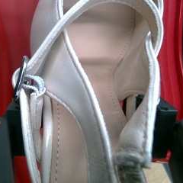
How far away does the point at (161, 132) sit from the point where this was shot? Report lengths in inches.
3.2 in.
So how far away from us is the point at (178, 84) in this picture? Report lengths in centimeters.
28.2 cm.
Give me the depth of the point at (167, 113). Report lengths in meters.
0.078 m.
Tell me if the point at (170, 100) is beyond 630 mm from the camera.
No.
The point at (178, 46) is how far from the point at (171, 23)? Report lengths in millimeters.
36 mm.
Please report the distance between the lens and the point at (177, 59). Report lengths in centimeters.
27.4 cm.
